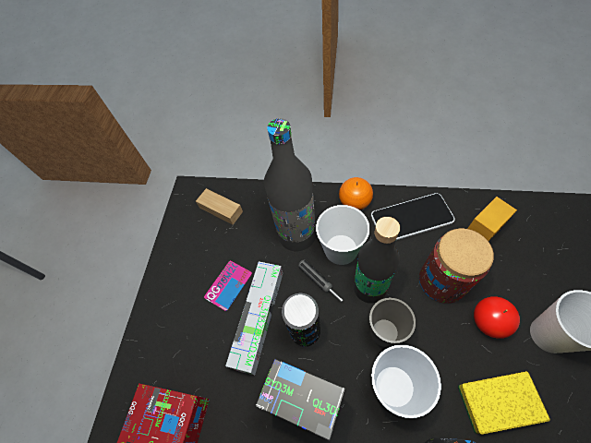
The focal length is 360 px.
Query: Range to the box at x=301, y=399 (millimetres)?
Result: 439 mm.
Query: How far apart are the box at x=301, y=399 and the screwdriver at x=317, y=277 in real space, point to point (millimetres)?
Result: 247 mm.
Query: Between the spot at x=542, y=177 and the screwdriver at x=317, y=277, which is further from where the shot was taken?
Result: The spot at x=542, y=177.
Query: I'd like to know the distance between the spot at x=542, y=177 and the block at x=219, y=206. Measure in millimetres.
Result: 1522 mm.
